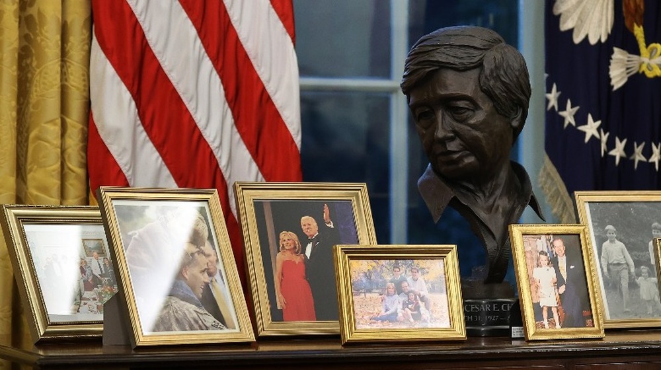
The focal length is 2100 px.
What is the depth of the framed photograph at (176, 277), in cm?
379.5
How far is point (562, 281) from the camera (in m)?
4.133
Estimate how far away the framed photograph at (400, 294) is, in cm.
393.9
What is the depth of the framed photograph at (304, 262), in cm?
416.8
